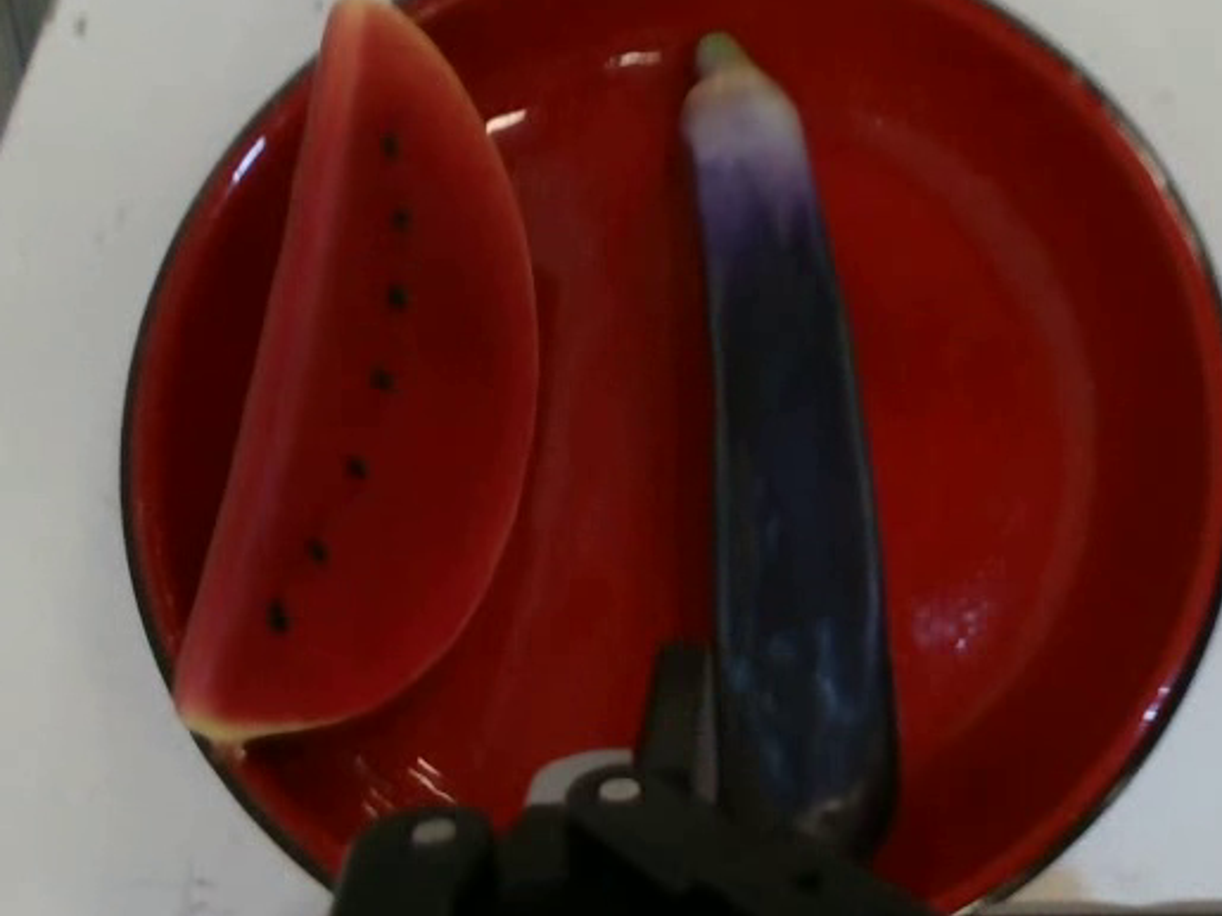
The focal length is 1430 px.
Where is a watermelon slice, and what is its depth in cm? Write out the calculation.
Position in the image: (357, 380)
Endpoints: (310, 731), (463, 90)
Apparent size = sqrt((463 - 310)^2 + (731 - 90)^2) = 659 px
True size: about 14.0 cm
Depth = focal length * true size / apparent size = 1430 * 14.0 / 659 = 30.4 cm
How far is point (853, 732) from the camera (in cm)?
28.8
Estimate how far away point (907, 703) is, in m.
0.325
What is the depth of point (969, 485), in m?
0.337
